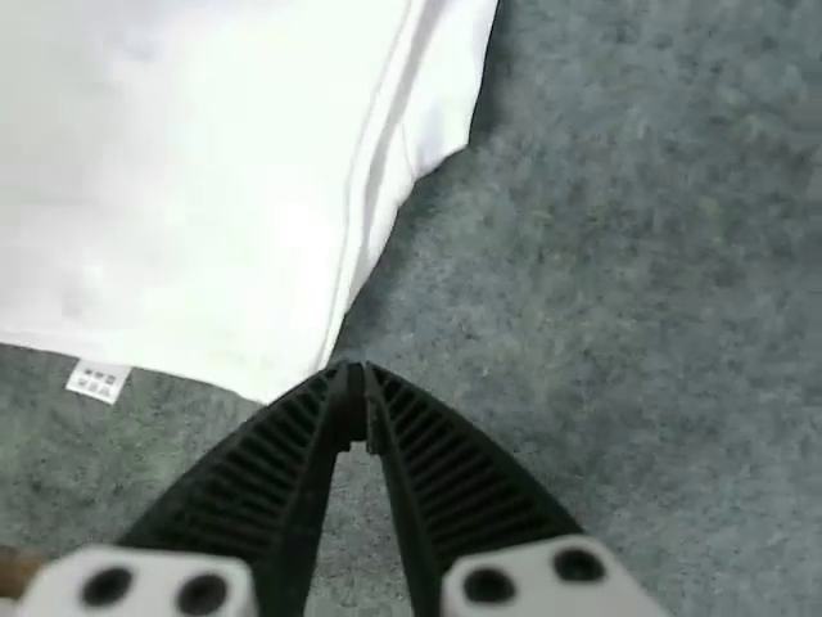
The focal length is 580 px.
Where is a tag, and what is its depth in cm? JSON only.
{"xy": [98, 379], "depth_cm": 18.7}
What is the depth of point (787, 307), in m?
0.204
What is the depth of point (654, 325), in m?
0.200
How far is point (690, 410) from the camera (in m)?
0.214
